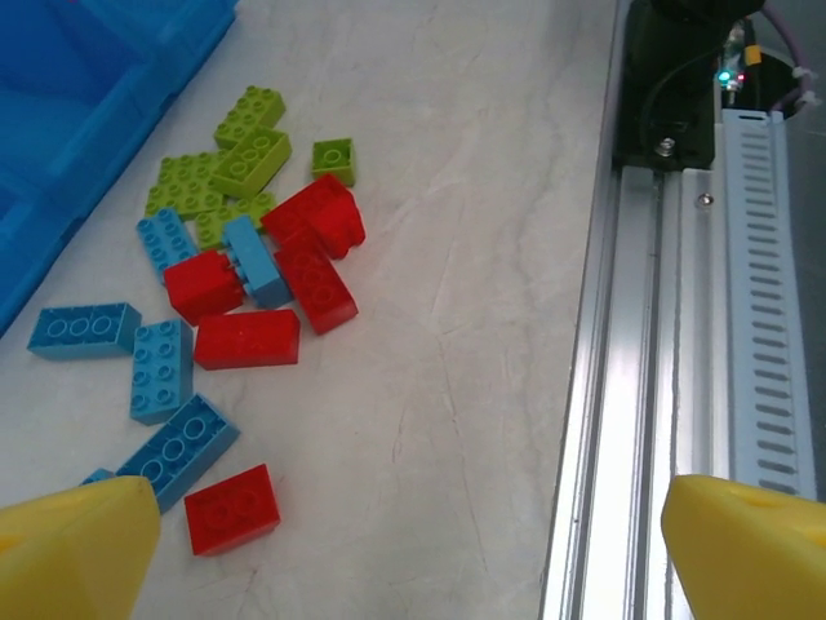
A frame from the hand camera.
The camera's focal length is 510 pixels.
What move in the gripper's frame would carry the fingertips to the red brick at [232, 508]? Left by 94 millimetres, then down by 142 millimetres, then forward by 130 millimetres
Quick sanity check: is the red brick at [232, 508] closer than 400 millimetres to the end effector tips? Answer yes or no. Yes
